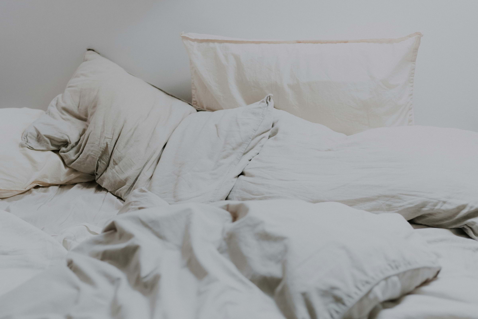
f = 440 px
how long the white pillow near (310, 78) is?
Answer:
0.64 meters
